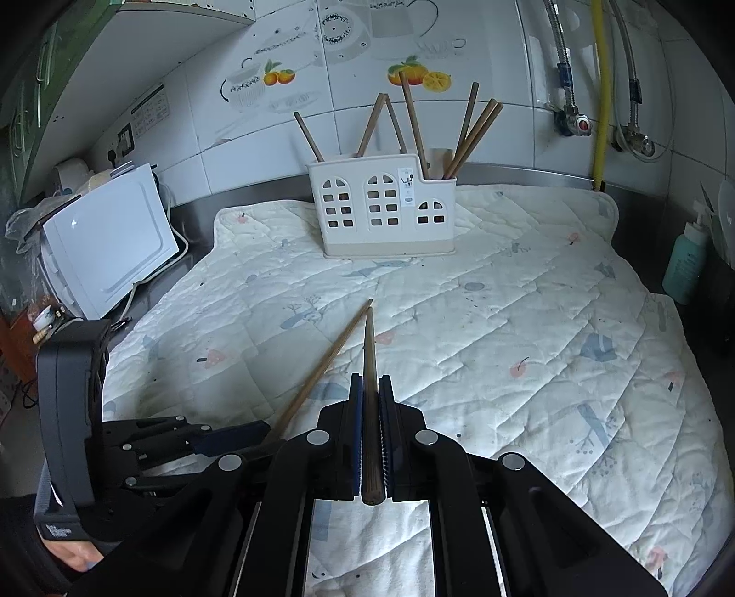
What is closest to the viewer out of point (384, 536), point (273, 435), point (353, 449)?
point (353, 449)

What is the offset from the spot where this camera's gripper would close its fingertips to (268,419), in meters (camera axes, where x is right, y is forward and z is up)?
(-0.078, 0.074, -0.048)

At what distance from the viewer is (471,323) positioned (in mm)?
259

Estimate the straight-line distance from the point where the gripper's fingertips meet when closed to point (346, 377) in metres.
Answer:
0.101

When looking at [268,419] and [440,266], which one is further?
[440,266]

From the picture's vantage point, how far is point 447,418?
18.4 centimetres

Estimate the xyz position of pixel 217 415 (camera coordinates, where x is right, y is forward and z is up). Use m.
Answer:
(-0.128, 0.207, -0.089)

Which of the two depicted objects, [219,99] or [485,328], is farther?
[219,99]

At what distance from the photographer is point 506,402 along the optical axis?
7.24 inches

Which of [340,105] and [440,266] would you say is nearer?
[440,266]

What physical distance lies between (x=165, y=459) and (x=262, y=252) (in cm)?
39.2

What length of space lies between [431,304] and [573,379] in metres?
0.163

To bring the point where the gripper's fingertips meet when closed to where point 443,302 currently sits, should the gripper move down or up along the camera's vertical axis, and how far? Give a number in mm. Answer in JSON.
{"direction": "up", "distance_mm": 47}

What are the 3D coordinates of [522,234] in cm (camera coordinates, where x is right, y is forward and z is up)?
(25.1, 39.6, 12.6)

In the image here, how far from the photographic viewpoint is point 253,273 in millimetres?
406

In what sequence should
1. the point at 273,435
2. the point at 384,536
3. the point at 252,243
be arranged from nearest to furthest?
1. the point at 384,536
2. the point at 273,435
3. the point at 252,243

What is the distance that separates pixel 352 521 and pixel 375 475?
0.093m

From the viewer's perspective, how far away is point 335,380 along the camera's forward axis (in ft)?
0.744

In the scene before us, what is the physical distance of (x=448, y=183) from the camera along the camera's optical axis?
0.321m

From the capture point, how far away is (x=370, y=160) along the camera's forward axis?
1.013ft

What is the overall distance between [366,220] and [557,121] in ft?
1.175

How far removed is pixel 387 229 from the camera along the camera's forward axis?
366mm

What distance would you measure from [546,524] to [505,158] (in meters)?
0.479

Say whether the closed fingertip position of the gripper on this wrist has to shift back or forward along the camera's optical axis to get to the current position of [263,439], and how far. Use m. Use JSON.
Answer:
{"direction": "forward", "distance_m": 0.057}

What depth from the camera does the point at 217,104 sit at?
0.399m

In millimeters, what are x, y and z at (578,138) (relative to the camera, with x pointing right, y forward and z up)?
(347, 298, 285)

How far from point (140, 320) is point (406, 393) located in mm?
426
